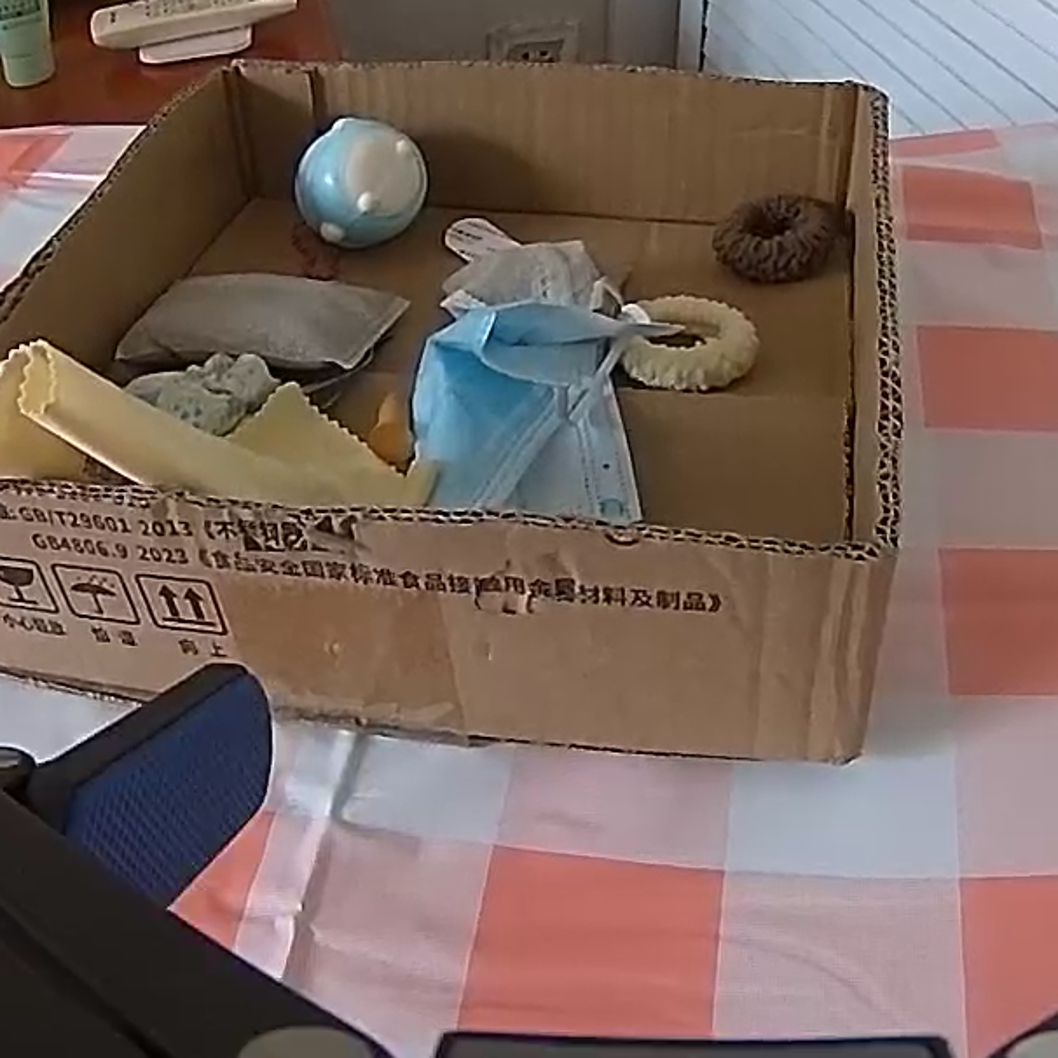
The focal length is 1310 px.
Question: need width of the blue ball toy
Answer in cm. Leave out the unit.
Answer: 4.7

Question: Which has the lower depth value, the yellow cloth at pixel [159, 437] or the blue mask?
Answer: yellow cloth

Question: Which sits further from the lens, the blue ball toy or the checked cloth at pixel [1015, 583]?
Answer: blue ball toy

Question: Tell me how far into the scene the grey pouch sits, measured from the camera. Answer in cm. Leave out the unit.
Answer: 38.2

